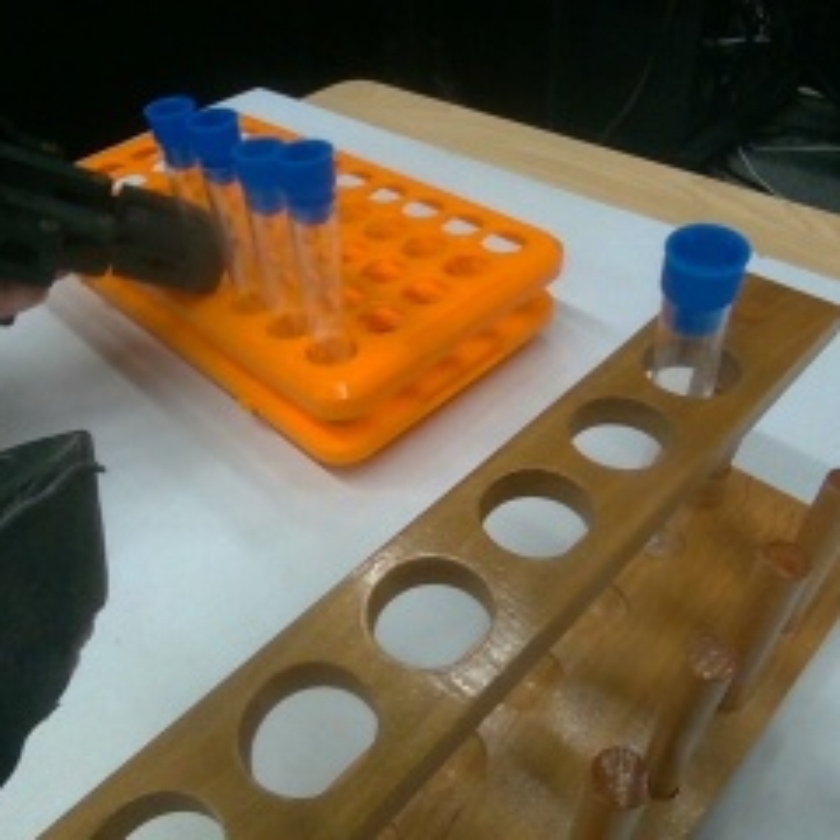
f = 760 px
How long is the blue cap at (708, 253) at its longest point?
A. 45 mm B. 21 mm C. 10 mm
B. 21 mm
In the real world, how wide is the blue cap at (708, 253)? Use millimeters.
14 mm
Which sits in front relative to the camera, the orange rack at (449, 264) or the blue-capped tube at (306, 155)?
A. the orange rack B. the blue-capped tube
B. the blue-capped tube
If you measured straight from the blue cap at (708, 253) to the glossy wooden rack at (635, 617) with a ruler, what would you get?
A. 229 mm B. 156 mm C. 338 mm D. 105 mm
D. 105 mm
